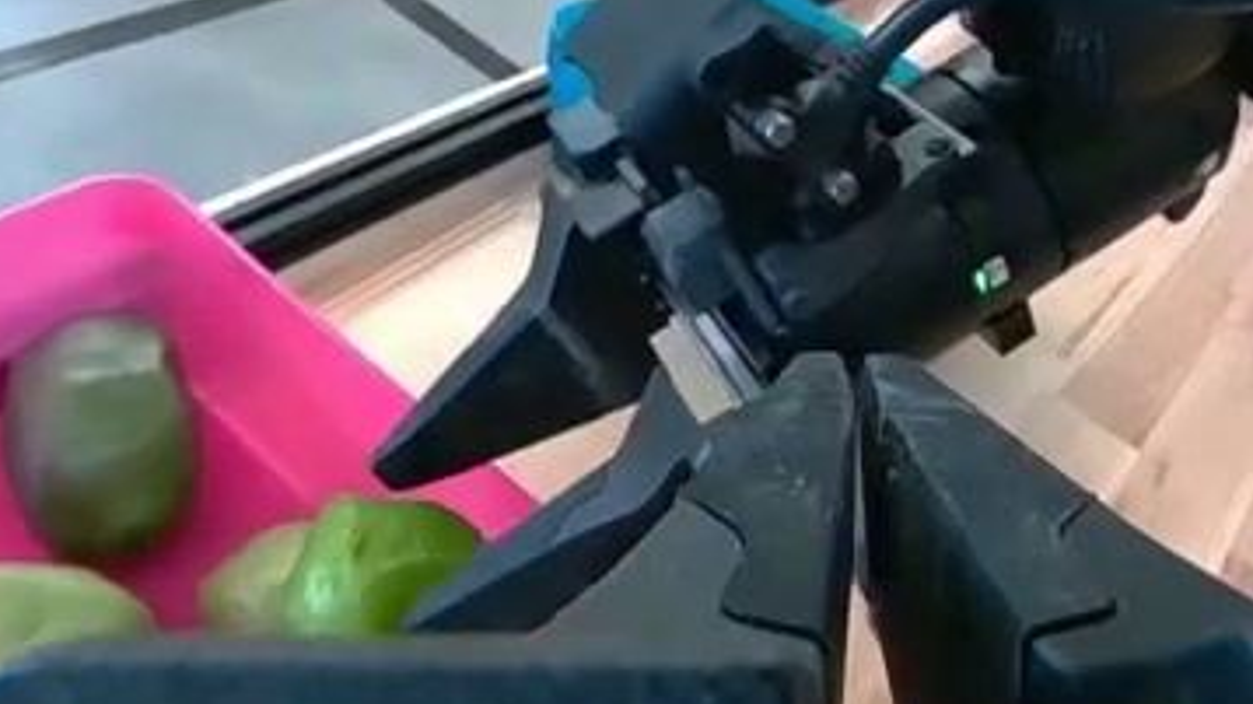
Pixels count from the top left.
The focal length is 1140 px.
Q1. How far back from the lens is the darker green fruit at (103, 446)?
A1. 28.3 centimeters

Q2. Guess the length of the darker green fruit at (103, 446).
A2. 6.3 centimeters

